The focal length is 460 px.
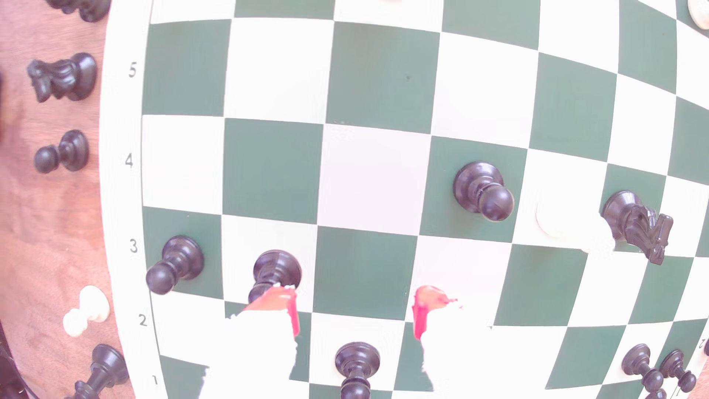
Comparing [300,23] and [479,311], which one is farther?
[479,311]

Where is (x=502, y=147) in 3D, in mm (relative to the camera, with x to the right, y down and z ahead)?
(47, -22, 159)

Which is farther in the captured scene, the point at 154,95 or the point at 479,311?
the point at 479,311

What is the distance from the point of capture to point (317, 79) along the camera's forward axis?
15.2cm

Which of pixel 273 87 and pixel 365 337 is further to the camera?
pixel 365 337

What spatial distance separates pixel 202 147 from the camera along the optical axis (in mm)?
158

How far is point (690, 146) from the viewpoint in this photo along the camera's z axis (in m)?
0.159

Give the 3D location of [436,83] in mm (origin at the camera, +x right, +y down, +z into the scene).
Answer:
(22, -44, 153)

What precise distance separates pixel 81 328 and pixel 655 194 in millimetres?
262

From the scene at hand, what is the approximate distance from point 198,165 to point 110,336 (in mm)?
106

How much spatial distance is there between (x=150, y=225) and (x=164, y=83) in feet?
0.190

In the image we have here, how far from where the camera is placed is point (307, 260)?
0.170m

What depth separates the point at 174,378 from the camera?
0.611 ft

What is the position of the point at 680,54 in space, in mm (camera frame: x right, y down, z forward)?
(141, -71, 147)

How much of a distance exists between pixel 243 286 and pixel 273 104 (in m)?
0.072

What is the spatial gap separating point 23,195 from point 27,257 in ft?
0.114

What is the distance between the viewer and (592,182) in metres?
0.163

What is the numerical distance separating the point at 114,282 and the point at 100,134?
0.067 metres

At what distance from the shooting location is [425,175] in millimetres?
162

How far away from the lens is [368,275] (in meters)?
0.172

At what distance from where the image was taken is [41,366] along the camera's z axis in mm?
191
